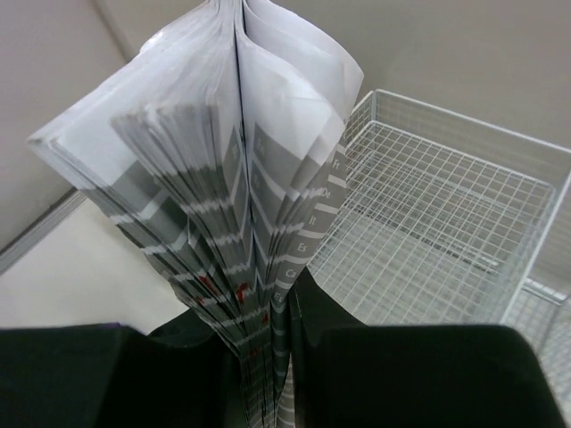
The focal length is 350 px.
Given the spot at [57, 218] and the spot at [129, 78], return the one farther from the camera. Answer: The spot at [57, 218].
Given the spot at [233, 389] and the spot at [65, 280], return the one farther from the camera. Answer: The spot at [65, 280].
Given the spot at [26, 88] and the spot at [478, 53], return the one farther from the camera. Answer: The spot at [26, 88].
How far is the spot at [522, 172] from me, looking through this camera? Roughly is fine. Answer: 361mm.
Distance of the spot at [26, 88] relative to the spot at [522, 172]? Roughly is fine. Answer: 875mm.
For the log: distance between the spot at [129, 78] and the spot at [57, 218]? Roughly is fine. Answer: 830mm.
